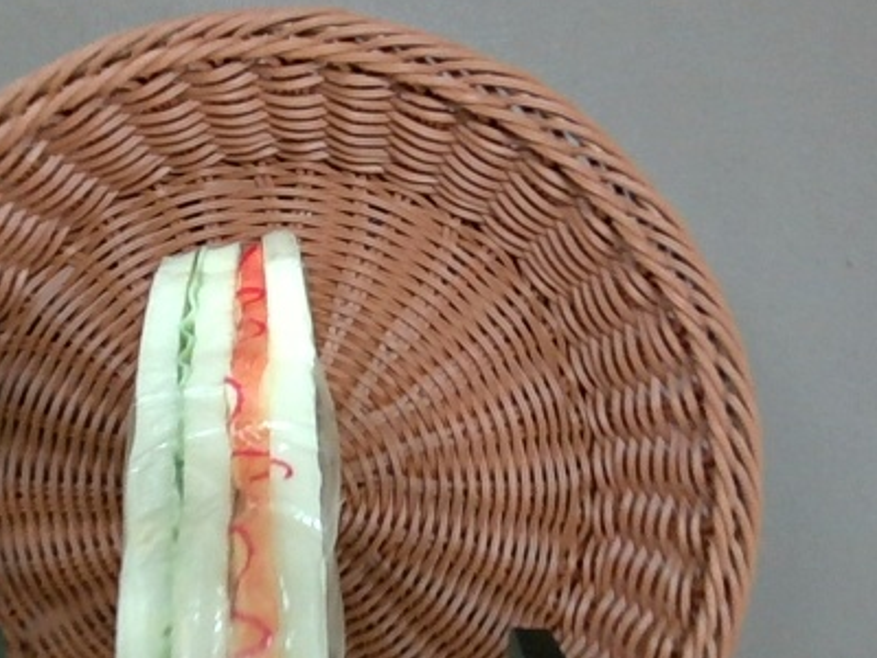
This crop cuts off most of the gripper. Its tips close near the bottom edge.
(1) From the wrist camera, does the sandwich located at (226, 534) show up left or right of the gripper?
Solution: Left
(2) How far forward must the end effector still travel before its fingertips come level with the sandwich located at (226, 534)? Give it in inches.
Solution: 1.4 in
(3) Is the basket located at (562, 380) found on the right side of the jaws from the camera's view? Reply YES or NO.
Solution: YES
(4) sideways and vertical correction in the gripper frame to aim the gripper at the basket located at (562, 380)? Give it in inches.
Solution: Right by 3.8 in, up by 1.0 in
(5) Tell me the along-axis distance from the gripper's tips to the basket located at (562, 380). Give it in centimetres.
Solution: 13.9 cm
